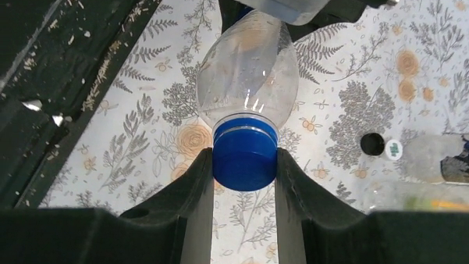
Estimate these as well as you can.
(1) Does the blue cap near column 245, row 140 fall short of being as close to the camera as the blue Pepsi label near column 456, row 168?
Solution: no
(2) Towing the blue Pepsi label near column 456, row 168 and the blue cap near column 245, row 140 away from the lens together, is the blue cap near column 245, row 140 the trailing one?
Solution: yes
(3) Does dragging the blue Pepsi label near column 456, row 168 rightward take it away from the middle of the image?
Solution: yes
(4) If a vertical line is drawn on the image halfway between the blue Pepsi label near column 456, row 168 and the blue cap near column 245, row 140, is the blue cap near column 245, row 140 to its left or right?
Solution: left
